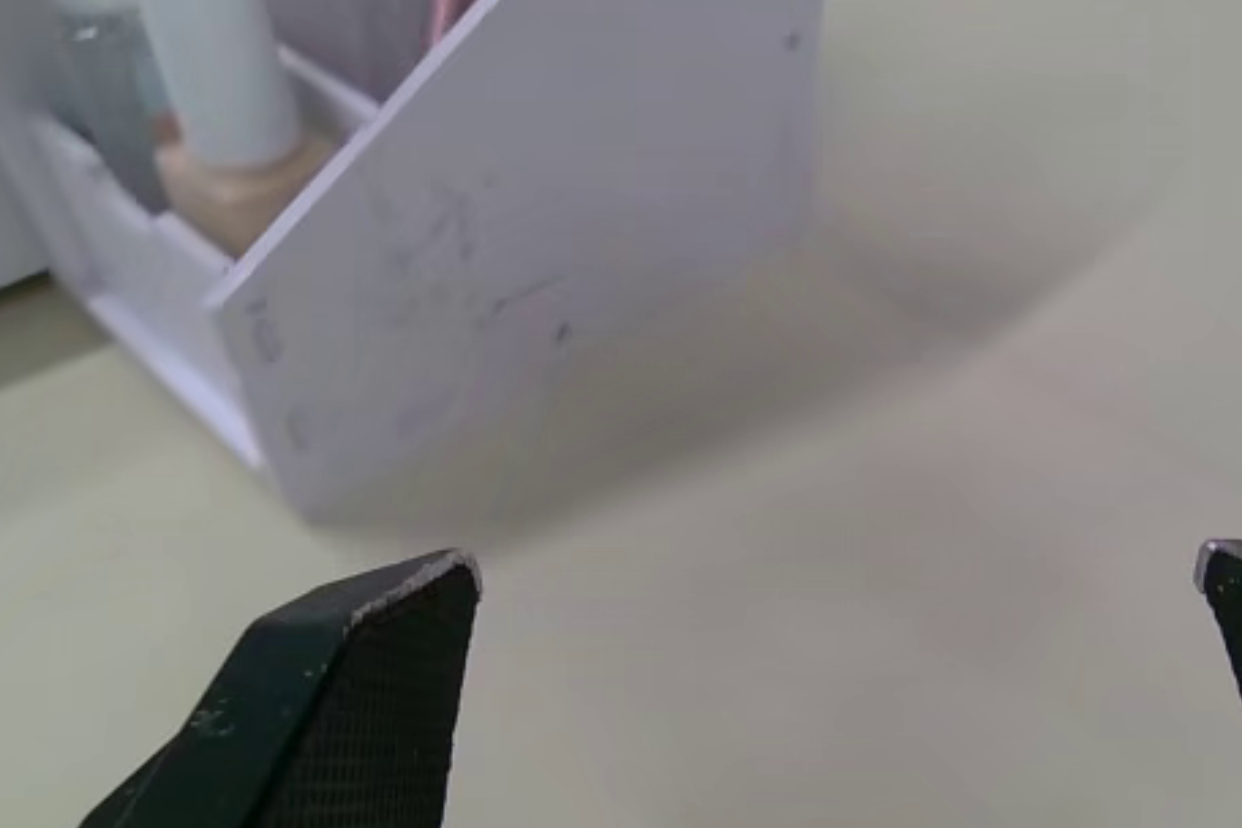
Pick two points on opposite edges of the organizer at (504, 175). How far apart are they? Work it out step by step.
Physical size ≈ 22.6 cm
Edge pixels: (6, 175), (810, 175)
Size in the image = 810 - 6 = 804 px
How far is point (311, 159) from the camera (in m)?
0.240
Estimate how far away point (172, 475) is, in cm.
27.0
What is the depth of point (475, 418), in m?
0.289
